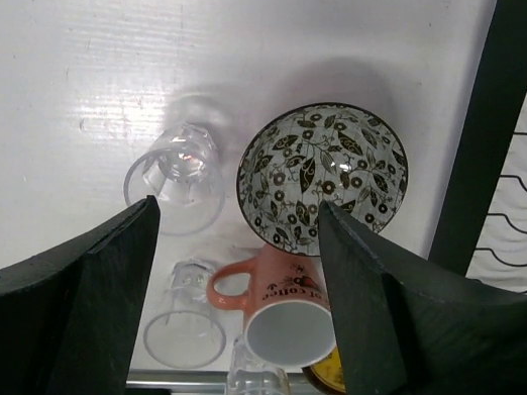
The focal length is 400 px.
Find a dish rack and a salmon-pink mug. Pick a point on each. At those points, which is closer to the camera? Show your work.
Dish rack: at (507, 229), depth: about 33.6 cm
Salmon-pink mug: at (289, 332), depth: about 29.5 cm
Comparison: 29.5 < 33.6
Closer: salmon-pink mug
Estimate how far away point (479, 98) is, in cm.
27.0
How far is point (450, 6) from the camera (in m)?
0.28
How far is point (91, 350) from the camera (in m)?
0.09
